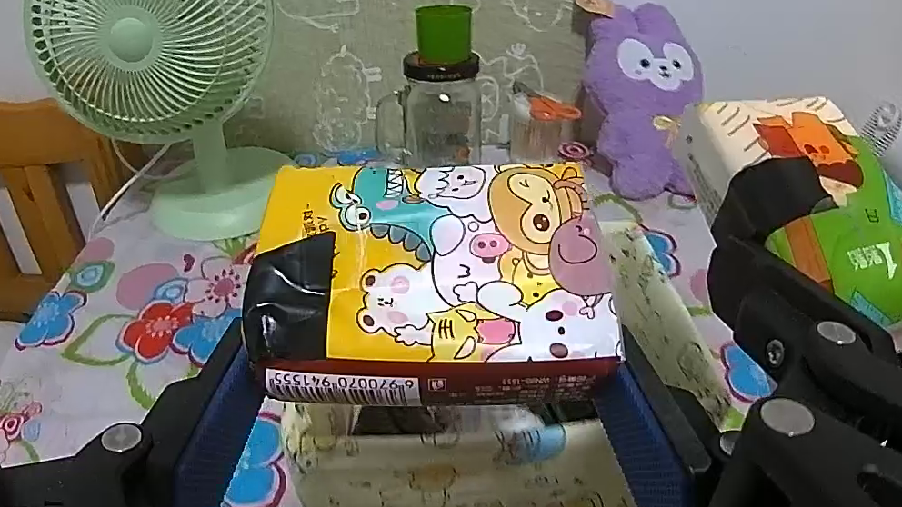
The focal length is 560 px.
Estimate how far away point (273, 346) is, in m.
0.099
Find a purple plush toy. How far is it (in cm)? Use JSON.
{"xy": [645, 74], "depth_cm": 53.7}
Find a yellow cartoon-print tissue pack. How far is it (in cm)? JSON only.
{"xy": [447, 283], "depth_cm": 10.6}
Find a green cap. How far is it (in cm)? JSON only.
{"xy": [443, 28], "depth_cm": 47.9}
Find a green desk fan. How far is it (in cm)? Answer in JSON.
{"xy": [149, 7], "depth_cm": 35.6}
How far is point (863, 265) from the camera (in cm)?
8.9
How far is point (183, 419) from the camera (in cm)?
7.6
